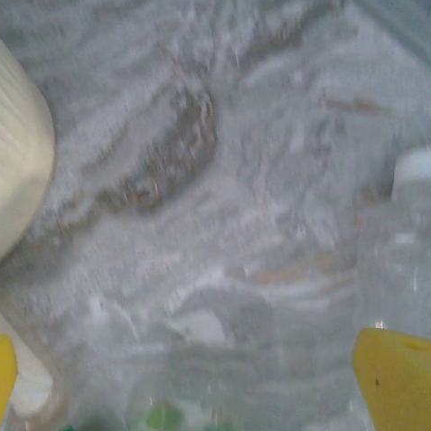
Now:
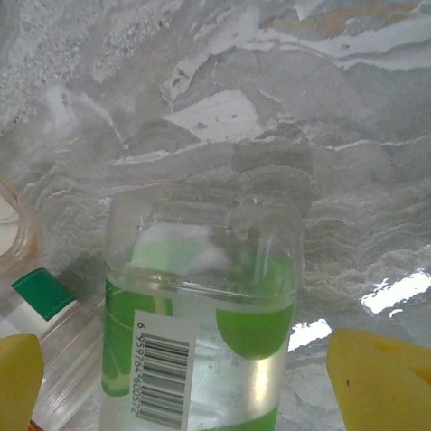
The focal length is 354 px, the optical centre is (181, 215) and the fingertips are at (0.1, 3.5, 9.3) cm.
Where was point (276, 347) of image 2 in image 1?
out of view
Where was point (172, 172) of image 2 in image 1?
[166, 358]
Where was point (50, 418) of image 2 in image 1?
out of view
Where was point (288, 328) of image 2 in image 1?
out of view
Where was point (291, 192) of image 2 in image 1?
[241, 378]
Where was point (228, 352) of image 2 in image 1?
out of view
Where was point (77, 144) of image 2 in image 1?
[105, 334]
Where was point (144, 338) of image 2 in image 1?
out of view
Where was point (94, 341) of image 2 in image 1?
out of view
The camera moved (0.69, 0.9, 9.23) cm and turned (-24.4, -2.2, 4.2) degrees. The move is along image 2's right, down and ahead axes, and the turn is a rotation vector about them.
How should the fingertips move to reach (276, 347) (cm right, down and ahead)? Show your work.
Same point in image 1: out of view, so can't triangulate
Estimated depth ≈ 9.2 cm
Right of the camera = (x - centre x) × depth / focal length = (276 - 181) × 9.2 / 354 = 2.5 cm
Down from the camera = (y - centre y) × depth / focal length = (347 - 215) × 9.2 / 354 = 3.4 cm
From the fingertips = (right, down, depth) - fingertips = (2.5, 3.4, 9.2) - (0.1, 3.5, 9.3) = (2.4, -0.1, -0.1) cm
Between the fingers? maybe
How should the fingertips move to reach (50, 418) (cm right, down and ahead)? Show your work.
Same point in image 1: out of view, so can't triangulate
Estimated depth ≈ 14.5 cm
Right of the camera = (x - centre x) × depth / focal length = (50 - 181) × 14.5 / 354 = -5.4 cm
Down from the camera = (y - centre y) × depth / focal length = (418 - 215) × 14.5 / 354 = 8.3 cm
From the fingertips = (right, down, depth) - fingertips = (-5.4, 8.3, 14.5) - (0.1, 3.5, 9.3) = (-5.5, 4.8, 5.2) cm
Between the fingers? no
